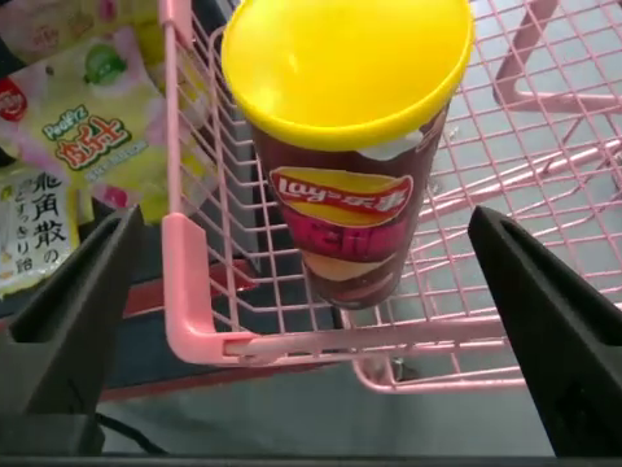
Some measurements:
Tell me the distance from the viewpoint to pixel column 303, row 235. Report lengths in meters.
around 0.186 m
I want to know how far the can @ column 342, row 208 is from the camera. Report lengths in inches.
around 5.9 in
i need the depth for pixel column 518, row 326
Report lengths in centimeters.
around 10.3 cm
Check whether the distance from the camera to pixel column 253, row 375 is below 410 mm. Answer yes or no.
no
